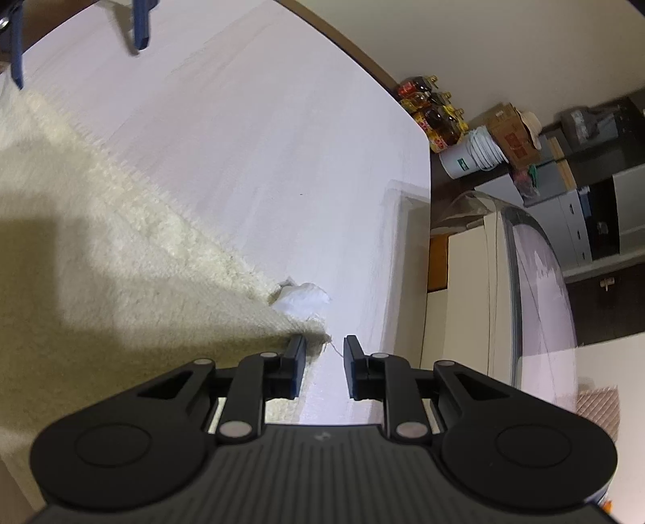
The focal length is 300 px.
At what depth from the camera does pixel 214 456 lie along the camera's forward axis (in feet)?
0.15

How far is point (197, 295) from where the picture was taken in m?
0.13

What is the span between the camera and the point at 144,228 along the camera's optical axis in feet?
0.38

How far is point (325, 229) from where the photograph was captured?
0.19 metres

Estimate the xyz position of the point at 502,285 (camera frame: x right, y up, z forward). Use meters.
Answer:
(0.122, -0.008, 0.181)

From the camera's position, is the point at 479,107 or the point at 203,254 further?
the point at 479,107

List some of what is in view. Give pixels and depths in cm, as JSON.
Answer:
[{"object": "white bucket", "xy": [474, 151], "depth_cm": 169.6}, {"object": "white label", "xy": [302, 300], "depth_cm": 15.7}]

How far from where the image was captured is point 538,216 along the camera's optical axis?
195.1 cm

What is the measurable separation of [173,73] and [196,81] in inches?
0.68

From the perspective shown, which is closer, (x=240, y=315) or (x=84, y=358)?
(x=84, y=358)

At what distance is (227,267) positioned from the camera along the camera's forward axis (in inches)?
5.58

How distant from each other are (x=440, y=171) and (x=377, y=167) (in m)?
1.89

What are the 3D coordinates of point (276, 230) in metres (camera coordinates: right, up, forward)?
(-0.028, 0.025, 0.166)

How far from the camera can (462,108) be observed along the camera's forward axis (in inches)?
66.25

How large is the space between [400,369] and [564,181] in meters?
2.50

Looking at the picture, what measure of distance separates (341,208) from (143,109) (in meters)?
0.14

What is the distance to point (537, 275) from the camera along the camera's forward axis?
0.709 feet

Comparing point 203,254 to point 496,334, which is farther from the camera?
point 496,334
